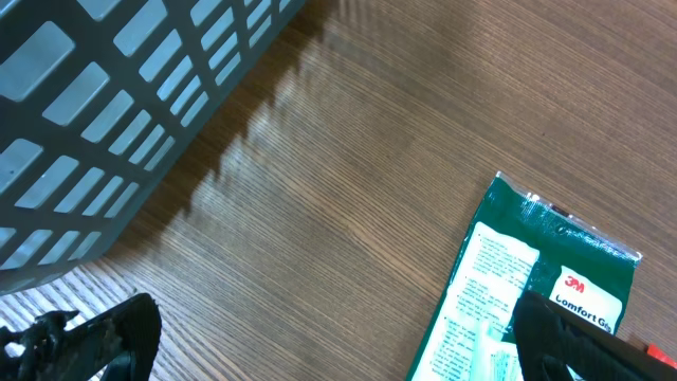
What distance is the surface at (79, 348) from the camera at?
6.5 cm
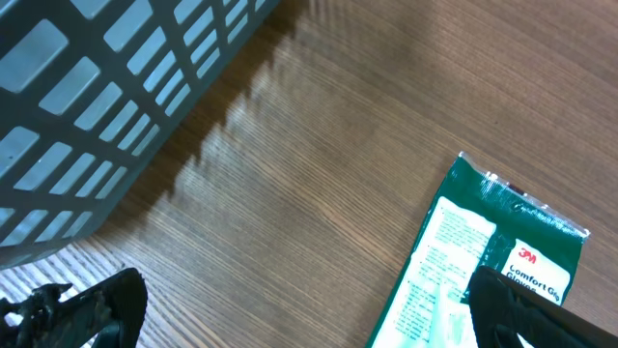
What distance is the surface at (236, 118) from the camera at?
28.3 cm
